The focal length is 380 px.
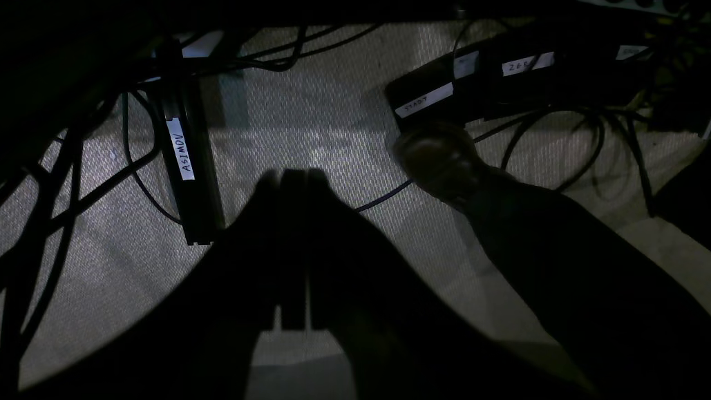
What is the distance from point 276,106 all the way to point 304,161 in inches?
3.92

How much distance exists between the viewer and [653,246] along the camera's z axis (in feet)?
2.62

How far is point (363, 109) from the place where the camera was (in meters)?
0.60

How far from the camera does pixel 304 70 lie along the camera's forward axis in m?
0.56

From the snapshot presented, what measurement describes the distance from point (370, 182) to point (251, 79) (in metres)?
0.26

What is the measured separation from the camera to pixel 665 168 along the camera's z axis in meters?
0.71

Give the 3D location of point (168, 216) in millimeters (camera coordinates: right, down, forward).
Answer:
(-317, 28, 618)

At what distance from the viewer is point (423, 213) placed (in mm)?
690

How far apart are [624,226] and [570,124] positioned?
0.881 ft

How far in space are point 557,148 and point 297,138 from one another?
1.430 ft

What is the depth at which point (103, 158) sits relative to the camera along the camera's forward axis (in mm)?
564

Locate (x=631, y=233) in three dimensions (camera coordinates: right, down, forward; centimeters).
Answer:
(53.5, 6.6, 77.8)

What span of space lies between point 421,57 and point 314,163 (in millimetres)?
228

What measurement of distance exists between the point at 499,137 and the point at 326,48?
1.032 feet

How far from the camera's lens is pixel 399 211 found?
683 millimetres

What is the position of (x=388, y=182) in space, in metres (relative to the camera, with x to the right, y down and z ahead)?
(0.056, -0.031, 0.667)

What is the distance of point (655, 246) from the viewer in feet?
2.63

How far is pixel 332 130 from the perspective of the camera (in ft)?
2.00
